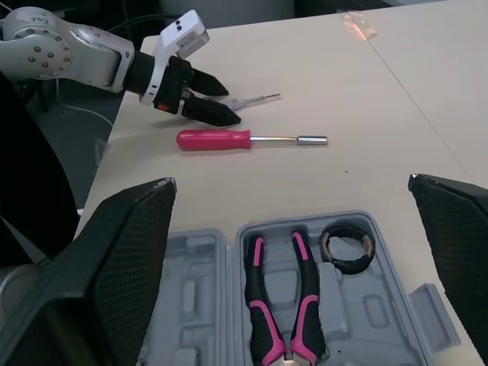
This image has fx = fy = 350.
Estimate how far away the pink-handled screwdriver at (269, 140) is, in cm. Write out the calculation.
True size ≈ 17.8 cm
Endpoints: (177, 140), (327, 140)
Size in pixels = 327 - 177 = 150 px
Distance from the camera = focal length × true size / size in pixels = 350 × 17.8 / 150 = 41.5 cm
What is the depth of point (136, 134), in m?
0.456
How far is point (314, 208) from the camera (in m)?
0.346
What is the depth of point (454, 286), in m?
0.080
